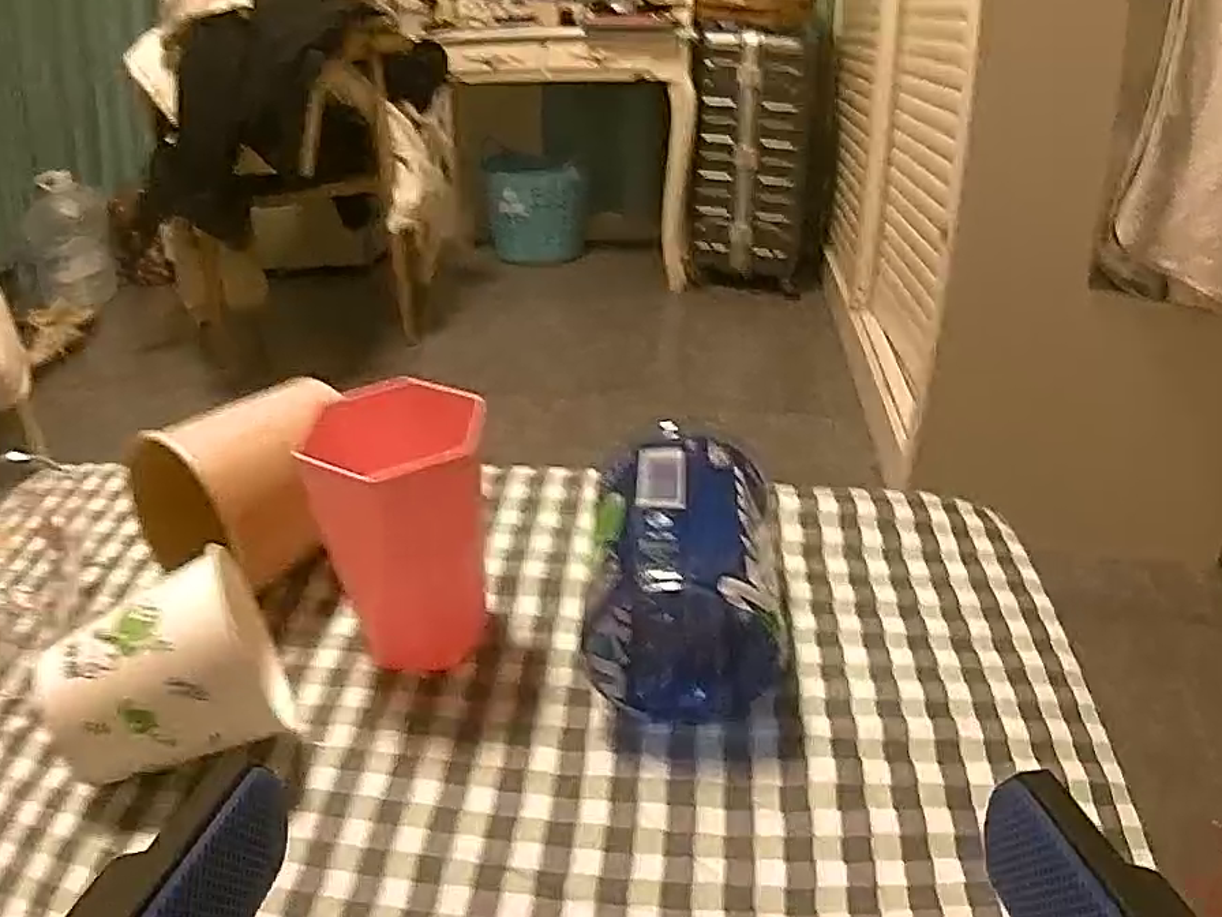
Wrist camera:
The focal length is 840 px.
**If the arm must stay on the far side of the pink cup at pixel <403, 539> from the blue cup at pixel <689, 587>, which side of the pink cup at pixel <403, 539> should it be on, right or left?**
Left.

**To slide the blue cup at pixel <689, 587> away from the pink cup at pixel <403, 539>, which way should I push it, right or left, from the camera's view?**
Right.

